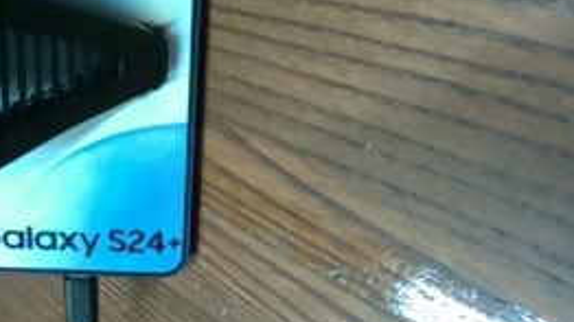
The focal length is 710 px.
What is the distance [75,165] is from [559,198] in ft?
0.458

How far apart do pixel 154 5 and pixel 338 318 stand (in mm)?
108

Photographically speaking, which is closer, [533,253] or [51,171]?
[533,253]

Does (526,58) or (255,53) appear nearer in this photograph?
(526,58)

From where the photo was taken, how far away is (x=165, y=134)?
225 millimetres

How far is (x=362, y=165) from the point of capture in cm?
19.8

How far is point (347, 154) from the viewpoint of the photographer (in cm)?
20.0

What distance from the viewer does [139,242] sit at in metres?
0.238

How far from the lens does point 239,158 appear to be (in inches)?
8.80

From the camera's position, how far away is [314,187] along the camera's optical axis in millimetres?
210

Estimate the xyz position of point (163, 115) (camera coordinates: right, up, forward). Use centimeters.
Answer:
(-3.9, 1.5, 22.2)

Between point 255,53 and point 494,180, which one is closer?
point 494,180

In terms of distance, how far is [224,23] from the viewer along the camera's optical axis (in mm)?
212

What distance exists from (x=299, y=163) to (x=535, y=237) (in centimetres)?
6.5

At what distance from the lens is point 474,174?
0.592 feet

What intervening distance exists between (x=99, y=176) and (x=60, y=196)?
0.015 meters

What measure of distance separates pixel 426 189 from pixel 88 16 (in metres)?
0.101

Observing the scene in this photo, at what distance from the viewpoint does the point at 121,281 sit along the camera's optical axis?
28.0 centimetres

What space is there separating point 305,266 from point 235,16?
77 millimetres

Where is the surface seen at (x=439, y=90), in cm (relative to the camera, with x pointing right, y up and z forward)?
(3.6, 1.7, 17.9)

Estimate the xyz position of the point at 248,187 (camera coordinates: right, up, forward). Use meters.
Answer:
(-0.013, -0.008, 0.225)
